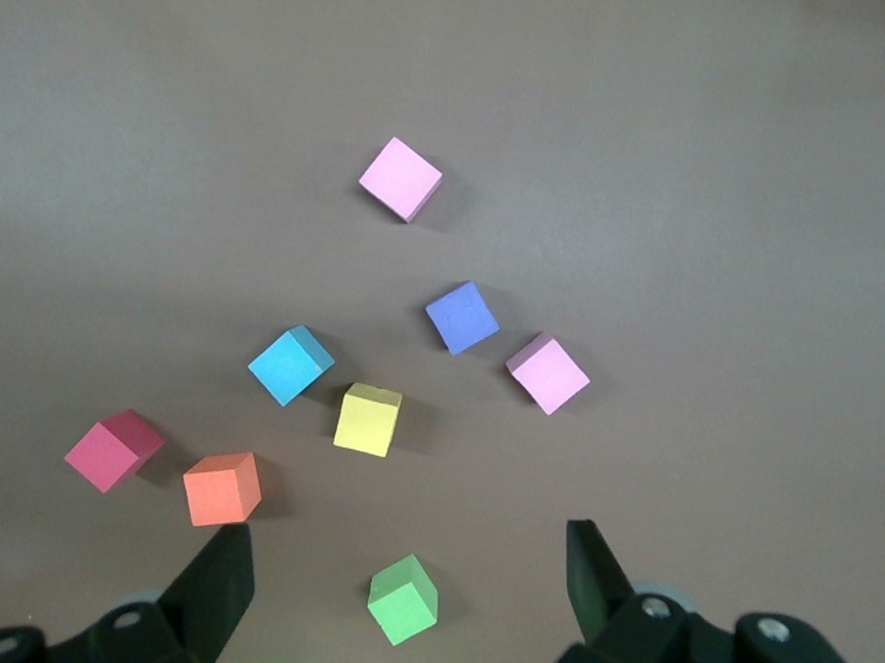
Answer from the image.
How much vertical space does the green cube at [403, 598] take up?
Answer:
It stands 5.5 centimeters high.
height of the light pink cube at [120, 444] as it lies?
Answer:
It stands 6.4 centimeters high.
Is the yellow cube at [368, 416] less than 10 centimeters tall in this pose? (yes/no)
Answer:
yes
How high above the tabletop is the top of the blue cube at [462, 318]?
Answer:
It reaches 6.0 centimeters.
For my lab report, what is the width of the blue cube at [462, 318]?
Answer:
Probably around 5.7 centimeters.
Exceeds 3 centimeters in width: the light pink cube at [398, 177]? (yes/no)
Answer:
yes
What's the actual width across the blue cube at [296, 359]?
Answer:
Best guess: 7.2 centimeters.
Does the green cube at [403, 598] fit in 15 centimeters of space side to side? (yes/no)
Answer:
yes
